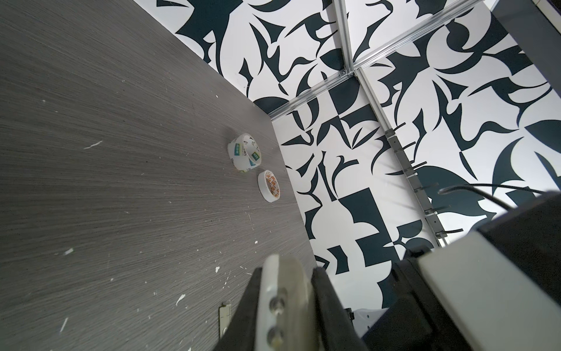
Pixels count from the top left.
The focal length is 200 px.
### From the camera's point of view, is point <64, 113> or point <206, 80> farther away?
[A] point <64, 113> [B] point <206, 80>
B

### Estimate, in the real 3D scene, the distance from point <206, 80> to point <64, 113>.
[A] 236 mm [B] 356 mm
B

### Verify: point <214, 208> has smaller depth from the camera than point <80, 246>.
[A] Yes [B] No
B

### I'd like to know which is nearer the camera: point <111, 236> or point <375, 240>.
[A] point <111, 236> [B] point <375, 240>
A

### Say how far point <111, 236> is from point <335, 249>.
[A] 3861 mm [B] 1300 mm [C] 2240 mm [D] 754 mm
D

